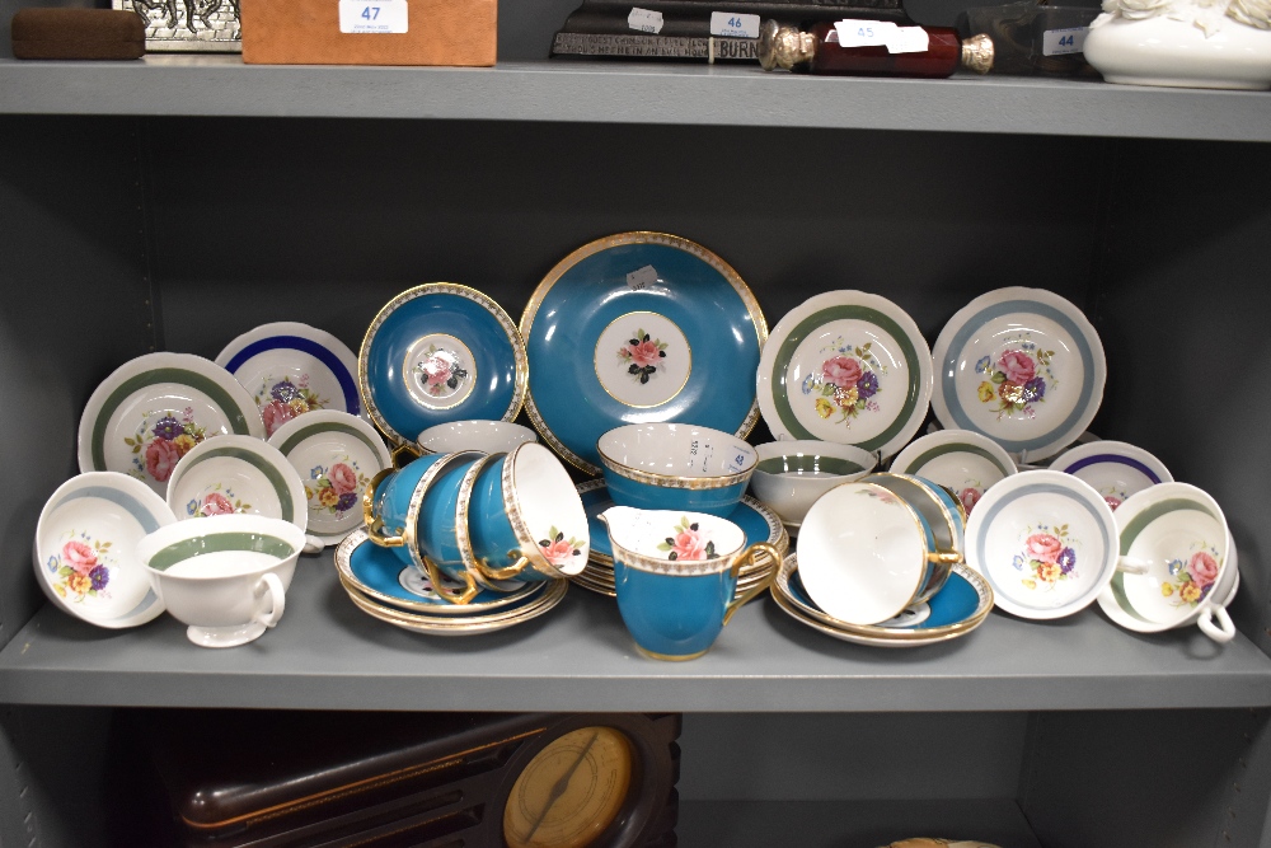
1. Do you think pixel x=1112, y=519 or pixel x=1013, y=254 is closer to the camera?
Pixel x=1112, y=519 is closer to the camera.
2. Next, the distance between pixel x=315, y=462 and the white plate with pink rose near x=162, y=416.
Around 13 cm, point to point.
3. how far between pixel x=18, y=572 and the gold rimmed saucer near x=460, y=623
~32 cm
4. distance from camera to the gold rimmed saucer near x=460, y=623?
That's 113 cm.
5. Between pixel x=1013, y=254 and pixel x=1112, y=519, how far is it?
That's roughly 30 cm.
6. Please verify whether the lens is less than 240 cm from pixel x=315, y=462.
Yes.
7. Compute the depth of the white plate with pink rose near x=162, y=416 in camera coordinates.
127 cm from the camera.
